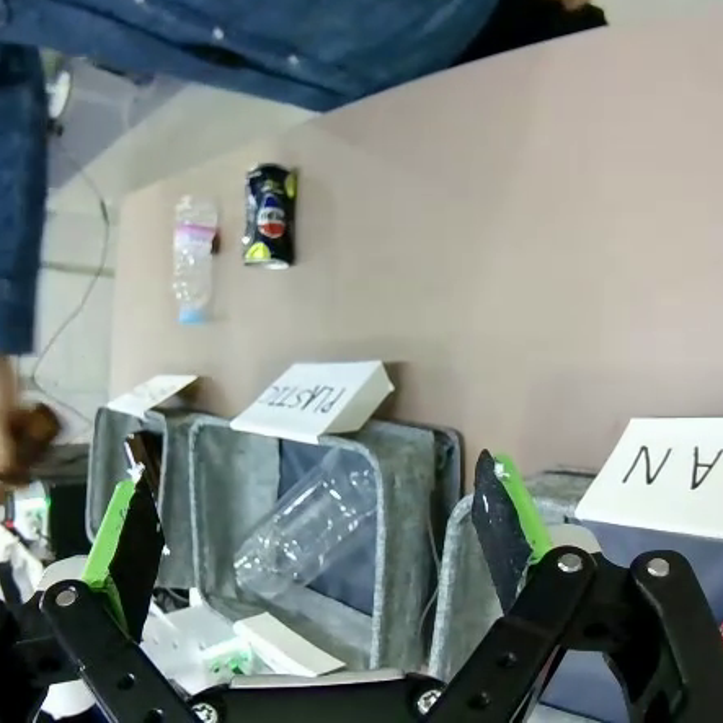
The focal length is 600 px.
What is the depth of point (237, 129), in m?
2.395
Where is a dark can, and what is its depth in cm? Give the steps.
Location: (270, 183)
Edge pixels: (268, 268), (271, 164)
Apparent size = √((271 - 268)² + (268 - 164)²) = 104 px
True size ≈ 11.6 cm
Depth = focal length · true size / apparent size = 600 · 11.6 / 104 = 66.9 cm
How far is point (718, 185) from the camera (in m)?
0.313
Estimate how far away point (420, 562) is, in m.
0.438
